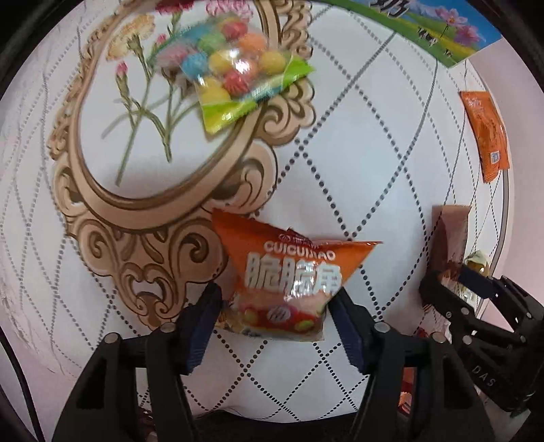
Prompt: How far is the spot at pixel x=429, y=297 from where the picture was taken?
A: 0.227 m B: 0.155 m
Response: B

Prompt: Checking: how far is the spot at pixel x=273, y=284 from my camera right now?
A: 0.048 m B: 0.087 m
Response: B

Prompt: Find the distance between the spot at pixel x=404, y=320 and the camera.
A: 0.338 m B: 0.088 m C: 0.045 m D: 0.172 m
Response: D

